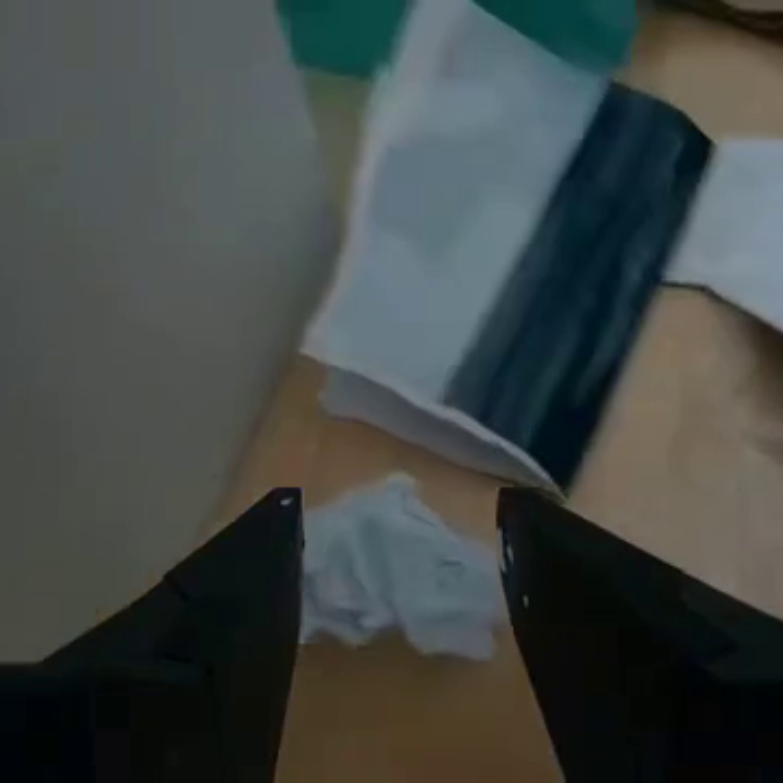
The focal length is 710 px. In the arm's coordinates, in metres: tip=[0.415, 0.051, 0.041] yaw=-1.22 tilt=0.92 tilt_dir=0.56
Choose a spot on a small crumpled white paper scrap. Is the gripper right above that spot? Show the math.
Small crumpled white paper scrap: pixel (394, 588)
Going straight down, the gripper lands at: (425, 551)
Offset right in the image ≈ -0.005 m
Offset up in the image ≈ -0.006 m
Image right, in the arm's axes = (cos(yaw), sin(yaw)) = (cos(-1.22), sin(-1.22)) = (0.344, -0.939)
Image up, in the arm's axes = (-sin(yaw), cos(yaw)) = (0.939, 0.344)
Move = offset right × image right + offset up × image up = -0.005 × (0.344, -0.939) + (-0.006) × (0.939, 0.344) = (-0.007, 0.003) m
Target = tip + move = (0.415, 0.051) + (-0.007, 0.003) = (0.408, 0.054) m
Distance to move = √((-0.007)² + 0.003²) = 0.008 m
Lined up (within 0.02 m)? 0.008 < 0.02, so yes
